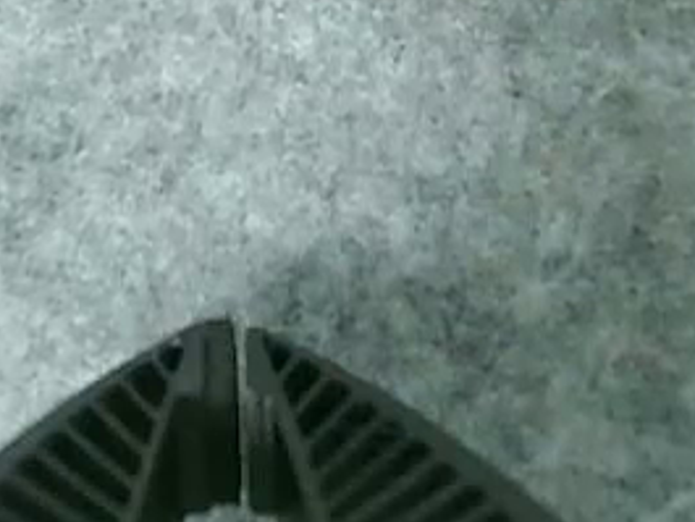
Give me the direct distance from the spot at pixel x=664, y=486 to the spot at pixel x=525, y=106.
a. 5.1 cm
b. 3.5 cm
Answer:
a. 5.1 cm
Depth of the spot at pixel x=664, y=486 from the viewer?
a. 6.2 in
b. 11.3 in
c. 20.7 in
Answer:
a. 6.2 in
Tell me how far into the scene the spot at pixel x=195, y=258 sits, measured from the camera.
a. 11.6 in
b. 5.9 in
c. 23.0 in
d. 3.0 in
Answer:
b. 5.9 in
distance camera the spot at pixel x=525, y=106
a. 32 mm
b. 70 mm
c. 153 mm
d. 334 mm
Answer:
c. 153 mm
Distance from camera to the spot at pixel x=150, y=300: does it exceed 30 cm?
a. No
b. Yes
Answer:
a. No
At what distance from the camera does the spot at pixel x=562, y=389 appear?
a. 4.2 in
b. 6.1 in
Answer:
b. 6.1 in
